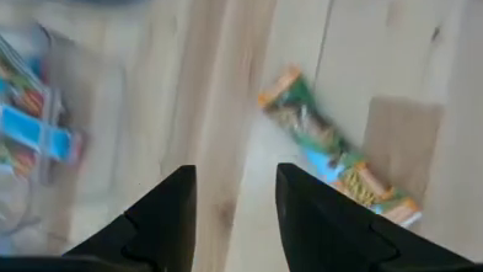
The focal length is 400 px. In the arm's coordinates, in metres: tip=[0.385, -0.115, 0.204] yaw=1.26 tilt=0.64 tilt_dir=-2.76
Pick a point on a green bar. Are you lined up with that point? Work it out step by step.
Green bar: pixel (338, 147)
Spot straight below the gripper: (335, 173)
Error right in the picture ≈ 0.004 m
Error up in the picture ≈ 0.019 m
Picture right, in the arm's axes = (cos(yaw), sin(yaw)) = (cos(1.26), sin(1.26)) = (0.306, 0.952)
Picture up, in the arm's axes = (-sin(yaw), cos(yaw)) = (-0.952, 0.306)
Move = error right × picture right + error up × picture up = 0.004 × (0.306, 0.952) + 0.019 × (-0.952, 0.306) = (-0.017, 0.010) m
Goal = tip + move = (0.385, -0.115) + (-0.017, 0.010) = (0.368, -0.105) m
Length of the move = √((-0.017)² + 0.010²) = 0.01972 m
Lined up (within 0.02 m)? 0.01972 < 0.02, so yes
